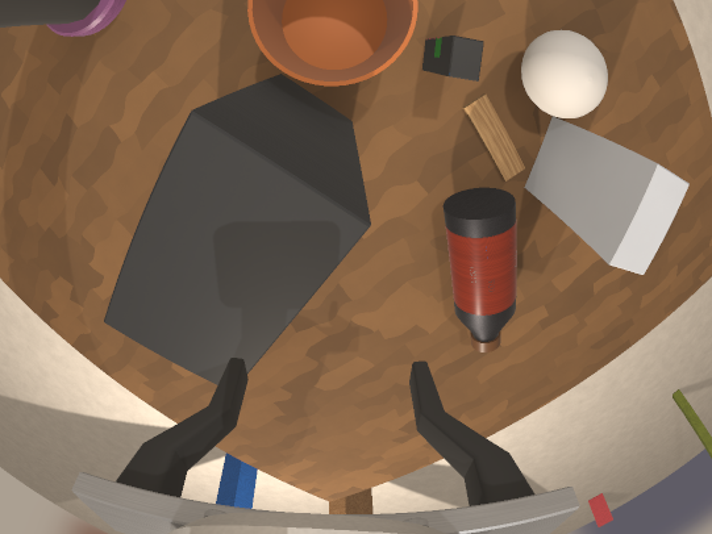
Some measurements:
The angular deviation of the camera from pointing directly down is 32 deg.
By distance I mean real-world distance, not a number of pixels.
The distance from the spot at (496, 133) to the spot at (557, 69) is 8.1 centimeters.
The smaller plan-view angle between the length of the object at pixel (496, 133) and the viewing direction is 32 deg.
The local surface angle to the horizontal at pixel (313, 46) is 0 deg.
